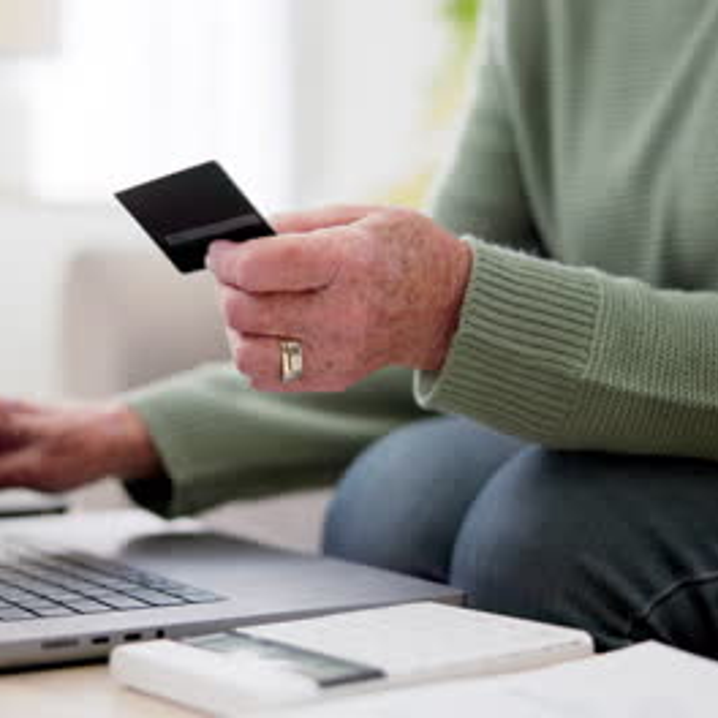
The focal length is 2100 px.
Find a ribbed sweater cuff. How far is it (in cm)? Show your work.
Location: (518, 344)
Endpoints: (482, 422), (556, 262)
Span in pixels = sqrt((556 - 482)^2 + (422 - 262)^2) = 176 px
True span ≈ 8.9 cm
Distance from the camera = focal length * true span / span in pixels = 2100 * 8.9 / 176 = 106.2 cm
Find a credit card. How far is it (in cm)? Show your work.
Location: (194, 213)
Endpoints: (115, 197), (273, 229)
Span in pixels = sqrt((273 - 115)^2 + (229 - 197)^2) = 161 px
True span ≈ 7.5 cm
Distance from the camera = focal length * true span / span in pixels = 2100 * 7.5 / 161 = 97.8 cm
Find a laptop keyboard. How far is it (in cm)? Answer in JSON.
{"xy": [63, 586], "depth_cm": 103.4}
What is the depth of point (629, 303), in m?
1.08
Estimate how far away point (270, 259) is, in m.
0.97
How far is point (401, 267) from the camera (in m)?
1.01
